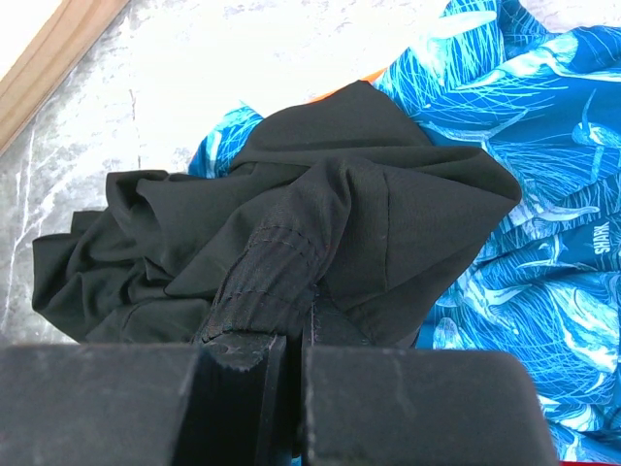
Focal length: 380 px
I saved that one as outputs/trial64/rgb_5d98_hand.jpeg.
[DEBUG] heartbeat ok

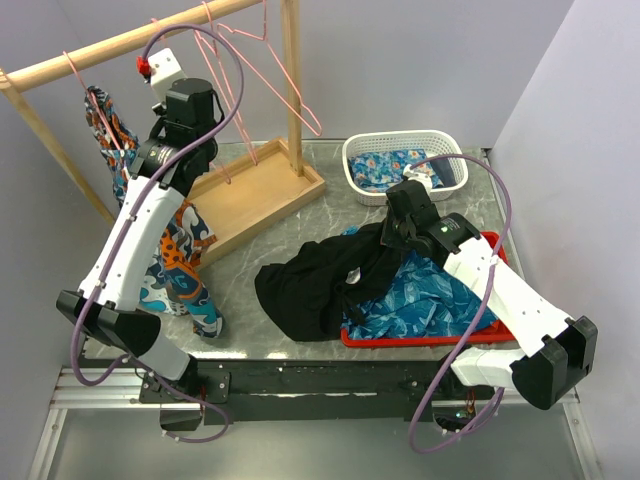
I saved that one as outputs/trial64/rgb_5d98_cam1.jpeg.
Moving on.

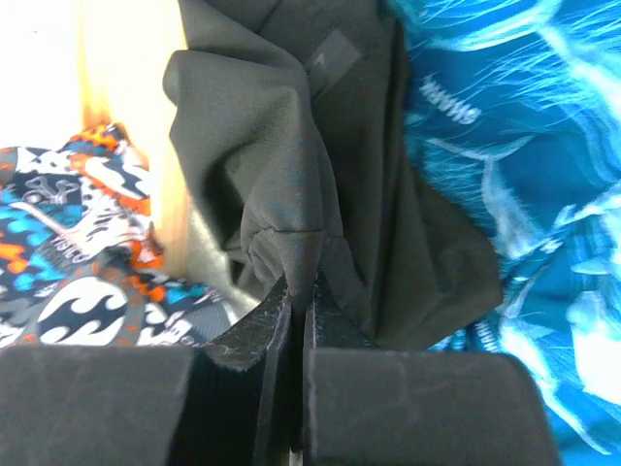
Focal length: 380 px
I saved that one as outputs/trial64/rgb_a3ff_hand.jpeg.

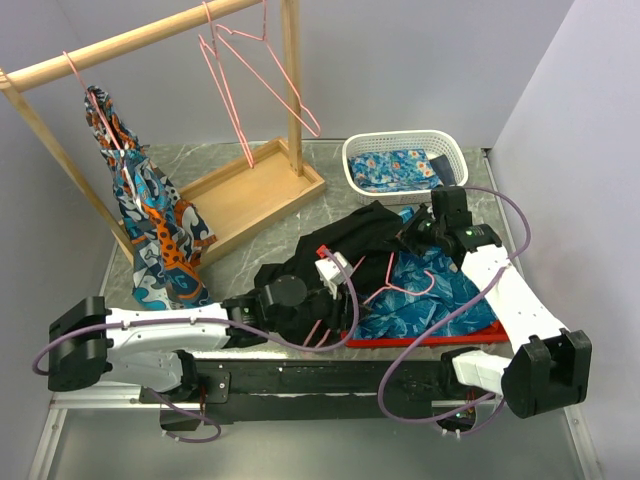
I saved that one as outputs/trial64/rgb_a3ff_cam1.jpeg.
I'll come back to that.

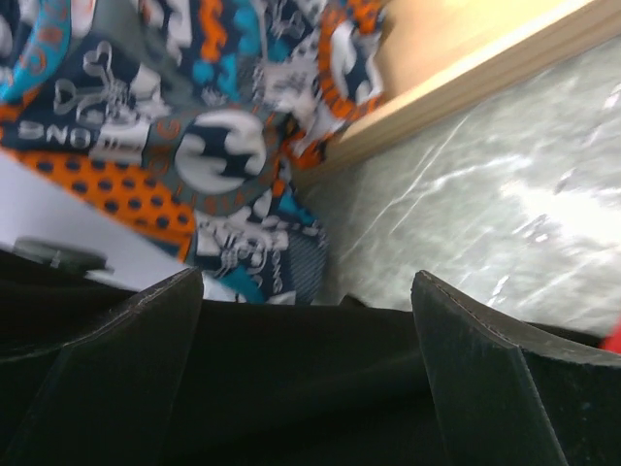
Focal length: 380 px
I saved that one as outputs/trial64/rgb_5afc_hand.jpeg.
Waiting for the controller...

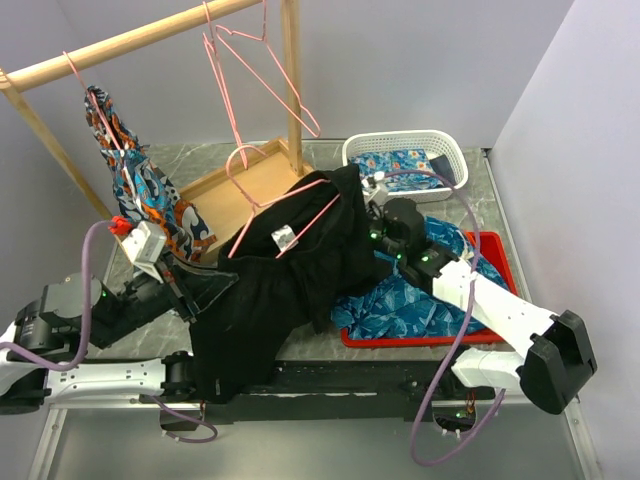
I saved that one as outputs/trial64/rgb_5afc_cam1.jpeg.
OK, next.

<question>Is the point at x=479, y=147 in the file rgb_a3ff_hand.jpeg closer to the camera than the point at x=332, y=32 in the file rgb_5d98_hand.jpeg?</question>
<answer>yep</answer>
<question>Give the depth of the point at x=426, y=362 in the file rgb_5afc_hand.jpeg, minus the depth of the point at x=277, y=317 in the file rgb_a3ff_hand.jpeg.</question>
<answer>3.3 centimeters</answer>
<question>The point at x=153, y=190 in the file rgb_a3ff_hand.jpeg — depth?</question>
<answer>about 50.2 centimeters</answer>
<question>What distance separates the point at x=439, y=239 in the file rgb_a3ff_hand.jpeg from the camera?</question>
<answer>about 19.0 centimeters</answer>
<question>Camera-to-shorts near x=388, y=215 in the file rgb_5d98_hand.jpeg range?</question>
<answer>about 15.7 centimeters</answer>
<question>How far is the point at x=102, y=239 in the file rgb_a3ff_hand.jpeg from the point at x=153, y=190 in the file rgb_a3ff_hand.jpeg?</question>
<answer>about 11.7 centimeters</answer>
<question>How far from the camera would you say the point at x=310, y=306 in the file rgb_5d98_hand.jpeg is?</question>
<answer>about 10.2 centimeters</answer>
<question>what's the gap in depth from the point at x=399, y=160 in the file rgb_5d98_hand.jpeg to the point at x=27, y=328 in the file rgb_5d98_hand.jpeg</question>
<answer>about 23.9 centimeters</answer>
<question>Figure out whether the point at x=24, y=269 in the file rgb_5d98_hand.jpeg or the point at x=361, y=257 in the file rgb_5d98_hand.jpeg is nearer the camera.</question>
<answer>the point at x=361, y=257 in the file rgb_5d98_hand.jpeg</answer>
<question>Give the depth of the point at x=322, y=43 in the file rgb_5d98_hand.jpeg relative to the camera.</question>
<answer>about 32.2 centimeters</answer>
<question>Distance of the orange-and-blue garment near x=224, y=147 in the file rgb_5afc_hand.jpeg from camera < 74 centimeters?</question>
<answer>yep</answer>
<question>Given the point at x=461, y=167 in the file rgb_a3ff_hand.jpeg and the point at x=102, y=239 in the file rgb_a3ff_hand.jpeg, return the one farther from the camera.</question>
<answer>the point at x=102, y=239 in the file rgb_a3ff_hand.jpeg</answer>
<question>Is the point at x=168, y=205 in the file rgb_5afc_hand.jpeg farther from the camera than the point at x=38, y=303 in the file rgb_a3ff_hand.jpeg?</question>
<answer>nope</answer>
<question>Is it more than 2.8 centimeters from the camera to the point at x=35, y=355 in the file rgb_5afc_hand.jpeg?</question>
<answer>yep</answer>
